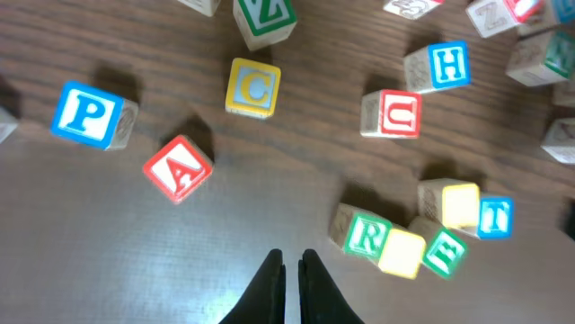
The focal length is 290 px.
If I want a cropped picture showing the yellow block at (404,248) without the yellow-faced cube at (254,77), should I cut from the left or right side?
Answer:
Left.
To push the yellow block at (404,248) off the nearer of the photo's left and right edges, which side of it do I poke, left or right?
Answer:
Left.
